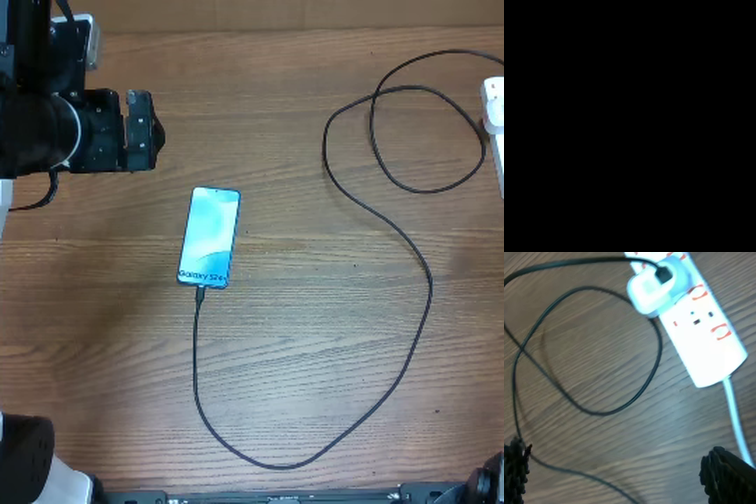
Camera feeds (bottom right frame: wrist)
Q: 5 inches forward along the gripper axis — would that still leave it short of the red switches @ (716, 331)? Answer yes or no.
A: Yes
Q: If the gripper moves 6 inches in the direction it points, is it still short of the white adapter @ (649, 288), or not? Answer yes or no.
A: Yes
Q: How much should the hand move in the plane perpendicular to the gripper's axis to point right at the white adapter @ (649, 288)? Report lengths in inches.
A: Right by 1.2 inches, then up by 1.2 inches
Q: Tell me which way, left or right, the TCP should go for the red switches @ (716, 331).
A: Right
